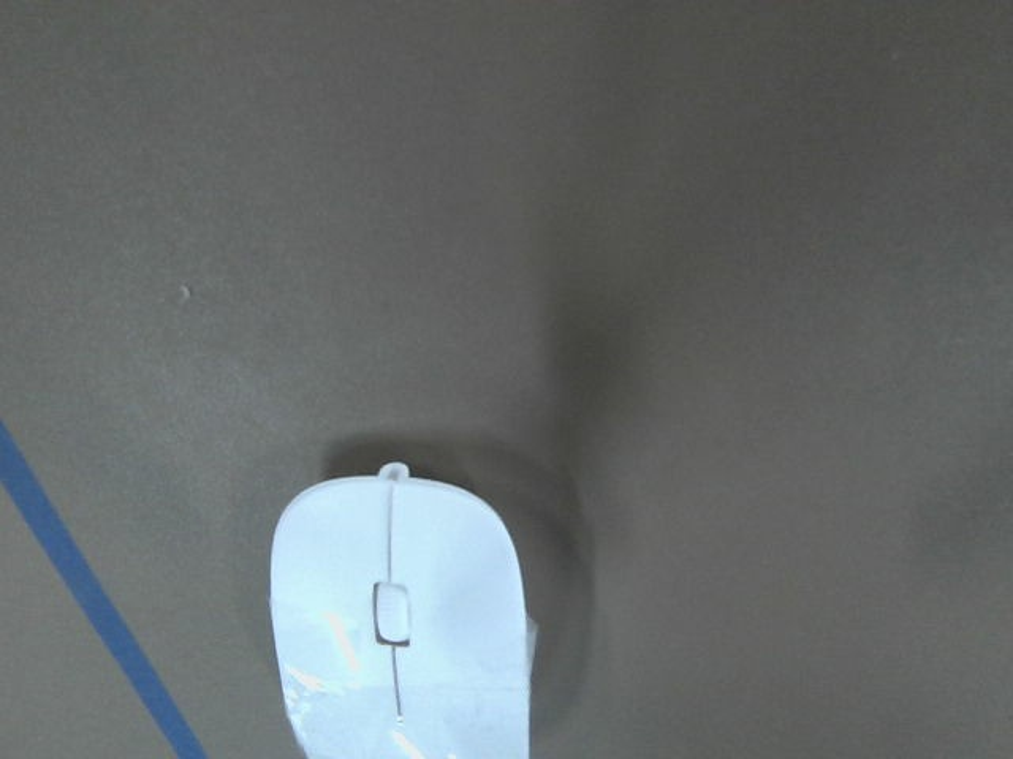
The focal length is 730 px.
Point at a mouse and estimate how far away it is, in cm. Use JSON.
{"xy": [405, 633], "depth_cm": 16.1}
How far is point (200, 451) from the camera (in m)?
0.173
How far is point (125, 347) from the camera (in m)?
0.160
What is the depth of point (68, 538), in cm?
19.1
